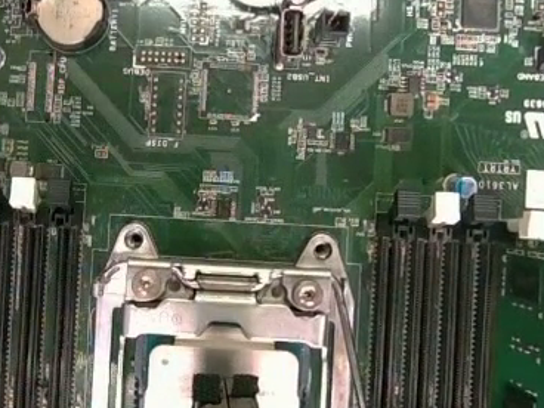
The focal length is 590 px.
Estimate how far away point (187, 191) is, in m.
0.175
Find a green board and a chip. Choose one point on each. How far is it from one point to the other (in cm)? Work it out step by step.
Green board: at (175, 121), depth ~ 17.6 cm
Chip: at (478, 3), depth ~ 17.5 cm
Difference across the image ~ 9.8 cm
Depth difference = 17.6 - 17.5 = 0.1 cm
Distance = sqrt(difference across the image**2 + depth difference**2) = sqrt(9.8**2 + 0.1**2) = 9.8 cm
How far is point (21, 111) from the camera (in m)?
0.177
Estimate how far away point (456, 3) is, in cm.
17.6
